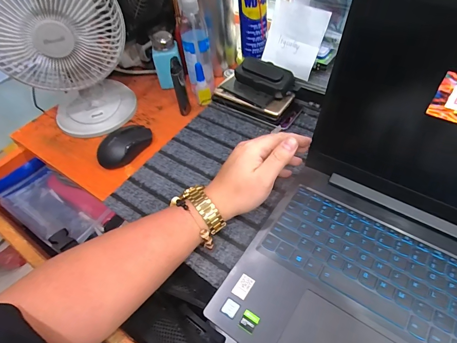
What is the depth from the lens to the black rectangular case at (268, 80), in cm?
53.3
